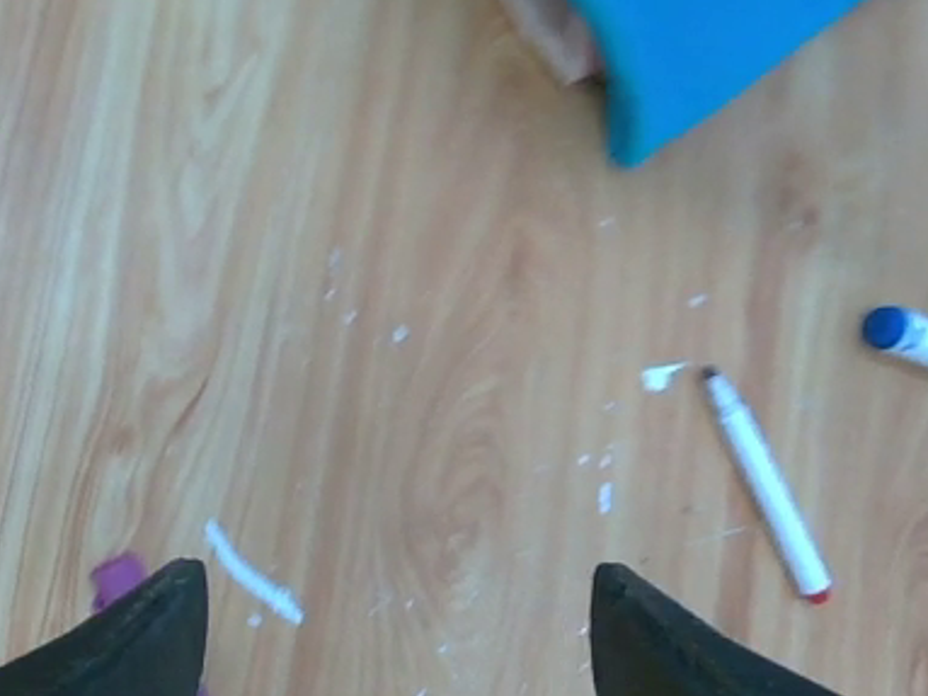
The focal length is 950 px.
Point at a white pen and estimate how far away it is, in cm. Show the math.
Pixel: (795, 546)
Endpoints: (710, 366), (823, 602)
Size in the image = sqrt((823 - 710)**2 + (602 - 366)**2) = 262 px
Real size ~ 8.6 cm
Depth = focal length * real size / size in the image = 950 * 8.6 / 262 = 31.2 cm
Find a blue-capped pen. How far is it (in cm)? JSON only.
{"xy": [900, 331], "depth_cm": 31.1}
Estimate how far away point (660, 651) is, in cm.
11.3
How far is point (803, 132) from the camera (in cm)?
31.2
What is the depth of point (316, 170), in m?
0.240
